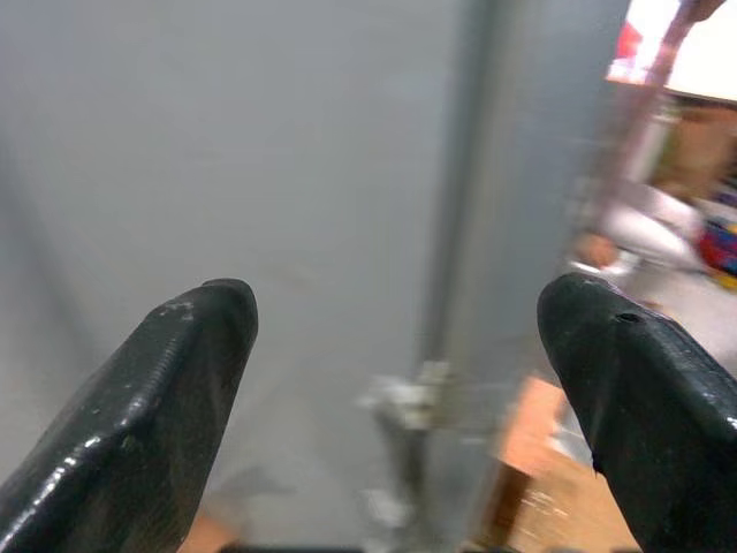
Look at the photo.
How far is point (242, 312) from where the picture was taken? [millimetres]
Answer: Maybe 93 mm.
How far back from the lens is point (519, 510)? [millimetres]
Answer: About 859 mm.
please estimate depth for point (704, 376)
[millimetres]
Answer: Estimated at 63 mm.
how far away is point (399, 409) from the camera in this shot
[millimetres]
Answer: Close to 264 mm.
Where along the depth axis is point (219, 414), counting from the camera? [millimetres]
Answer: Approximately 83 mm.
Estimate the distance that separates point (242, 312) and point (121, 380). [millimetres]
Answer: The distance is about 32 mm.
Estimate the camera's range to point (121, 380). [millimetres]
Answer: The depth is 62 mm.
Estimate how far from the lens point (651, 379) is. [millimetres]
Answer: Somewhere near 67 mm.
